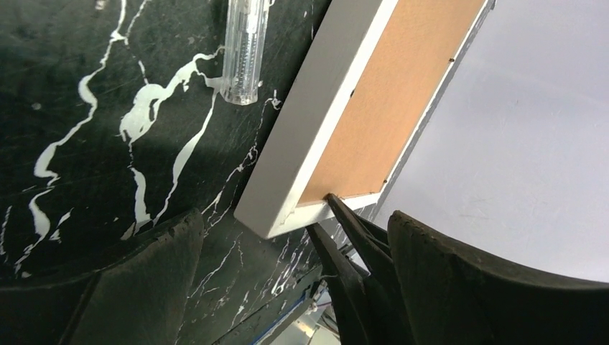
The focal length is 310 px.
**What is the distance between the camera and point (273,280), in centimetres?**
around 31.7 centimetres

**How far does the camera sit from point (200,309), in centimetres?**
around 20.7 centimetres

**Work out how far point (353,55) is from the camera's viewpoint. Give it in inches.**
around 6.0 inches

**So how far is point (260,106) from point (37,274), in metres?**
around 0.105 metres

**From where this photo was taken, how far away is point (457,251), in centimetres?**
around 8.9 centimetres

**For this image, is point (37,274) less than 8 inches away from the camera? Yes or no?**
yes

